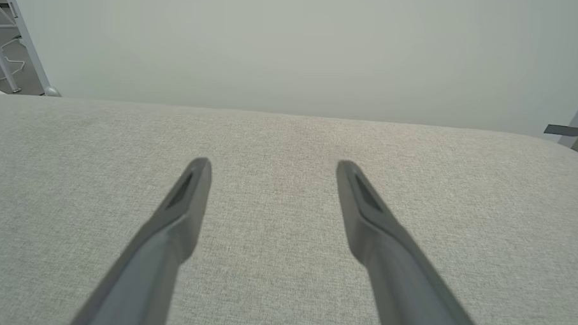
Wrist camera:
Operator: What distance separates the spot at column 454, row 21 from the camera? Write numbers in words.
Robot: five hundred fifteen millimetres
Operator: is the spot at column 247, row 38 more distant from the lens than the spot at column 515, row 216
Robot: yes
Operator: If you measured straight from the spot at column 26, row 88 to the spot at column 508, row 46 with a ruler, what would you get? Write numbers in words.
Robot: one thousand five hundred four millimetres
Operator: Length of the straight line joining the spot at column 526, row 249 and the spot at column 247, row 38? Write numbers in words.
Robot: four hundred ninety-seven millimetres
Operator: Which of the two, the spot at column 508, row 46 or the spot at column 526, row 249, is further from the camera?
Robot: the spot at column 508, row 46
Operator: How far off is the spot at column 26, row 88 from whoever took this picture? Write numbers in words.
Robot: one thousand ninety-nine millimetres
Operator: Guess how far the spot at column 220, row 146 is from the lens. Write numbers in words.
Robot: three hundred sixty millimetres
